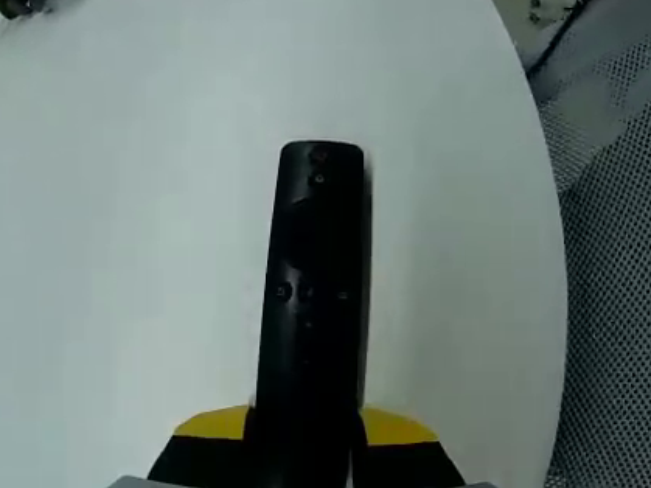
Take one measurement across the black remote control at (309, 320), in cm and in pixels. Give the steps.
True size ≈ 3.5 cm
Edge pixels: (262, 315), (363, 327)
Size in pixels = √((363 − 262)² + (327 − 315)²) = 102 px
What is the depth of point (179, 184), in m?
0.153
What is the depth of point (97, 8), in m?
0.217
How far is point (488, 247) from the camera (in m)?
0.138
